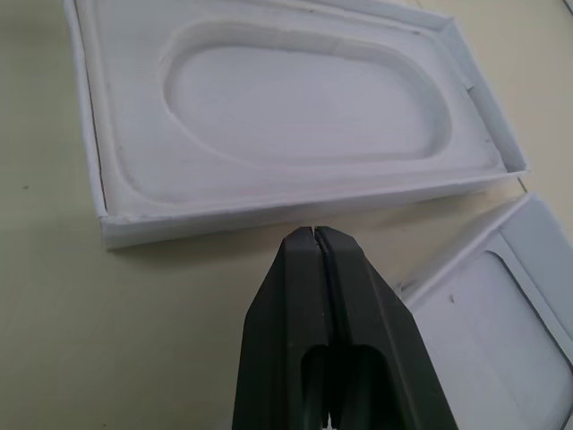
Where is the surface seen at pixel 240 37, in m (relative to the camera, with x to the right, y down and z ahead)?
(-0.016, -0.069, 0.136)

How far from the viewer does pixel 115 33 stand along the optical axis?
105mm

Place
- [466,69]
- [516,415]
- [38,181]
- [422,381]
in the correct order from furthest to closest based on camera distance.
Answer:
[466,69], [516,415], [38,181], [422,381]

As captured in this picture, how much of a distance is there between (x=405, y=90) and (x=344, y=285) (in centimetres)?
13.9

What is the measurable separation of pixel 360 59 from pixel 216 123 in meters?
0.096

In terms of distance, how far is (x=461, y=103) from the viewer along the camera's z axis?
18.3 centimetres

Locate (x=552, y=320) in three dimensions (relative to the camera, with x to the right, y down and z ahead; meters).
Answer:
(0.137, 0.053, 0.176)

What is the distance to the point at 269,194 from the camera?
102 millimetres

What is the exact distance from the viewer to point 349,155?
0.446 ft

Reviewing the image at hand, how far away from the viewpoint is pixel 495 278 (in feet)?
0.552

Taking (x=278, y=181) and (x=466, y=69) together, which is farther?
(x=466, y=69)

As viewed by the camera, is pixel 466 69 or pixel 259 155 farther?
pixel 466 69

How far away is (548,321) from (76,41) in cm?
23.4

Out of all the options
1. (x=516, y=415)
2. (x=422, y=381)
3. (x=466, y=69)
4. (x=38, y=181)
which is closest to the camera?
(x=422, y=381)

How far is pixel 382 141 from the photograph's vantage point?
14.9 cm

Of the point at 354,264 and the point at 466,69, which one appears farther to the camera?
the point at 466,69

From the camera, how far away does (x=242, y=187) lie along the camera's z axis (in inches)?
3.98

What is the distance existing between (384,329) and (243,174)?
0.200 ft

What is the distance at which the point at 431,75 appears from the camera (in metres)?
0.182

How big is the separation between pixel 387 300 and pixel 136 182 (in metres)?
0.067

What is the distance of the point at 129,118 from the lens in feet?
0.320

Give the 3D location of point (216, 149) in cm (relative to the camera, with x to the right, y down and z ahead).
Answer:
(-2.1, -2.1, 11.3)

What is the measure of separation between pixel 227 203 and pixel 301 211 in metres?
0.024
